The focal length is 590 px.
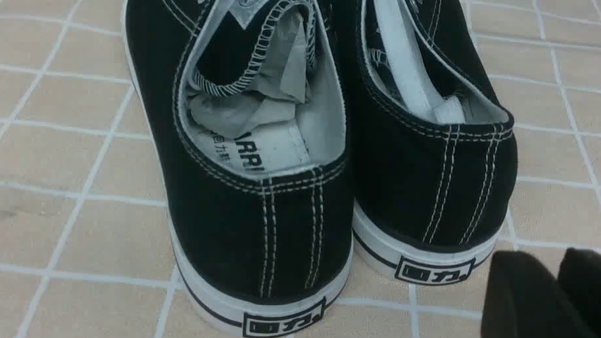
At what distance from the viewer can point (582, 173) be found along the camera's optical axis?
0.958ft

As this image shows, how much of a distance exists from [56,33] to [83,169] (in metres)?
0.11

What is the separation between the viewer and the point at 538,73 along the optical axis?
1.132 ft

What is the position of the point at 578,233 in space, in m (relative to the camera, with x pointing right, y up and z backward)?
(0.125, -0.029, -0.266)

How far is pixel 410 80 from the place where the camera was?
0.813 ft

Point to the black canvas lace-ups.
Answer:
(314, 121)

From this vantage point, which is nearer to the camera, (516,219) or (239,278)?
(239,278)

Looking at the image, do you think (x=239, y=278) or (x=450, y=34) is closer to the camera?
(x=239, y=278)

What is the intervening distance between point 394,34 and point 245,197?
0.12 metres

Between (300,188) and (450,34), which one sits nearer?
(300,188)

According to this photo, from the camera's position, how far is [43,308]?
220 mm

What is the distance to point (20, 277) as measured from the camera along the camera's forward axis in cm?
22.7

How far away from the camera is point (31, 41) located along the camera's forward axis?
0.32 metres

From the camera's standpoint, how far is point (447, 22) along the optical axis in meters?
0.28

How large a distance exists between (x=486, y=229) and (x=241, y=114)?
0.11m

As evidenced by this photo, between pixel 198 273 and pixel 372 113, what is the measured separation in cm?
8.3

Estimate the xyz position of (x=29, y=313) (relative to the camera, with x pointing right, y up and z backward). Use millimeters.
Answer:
(-97, -51, -218)

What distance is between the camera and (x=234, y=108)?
0.822 ft
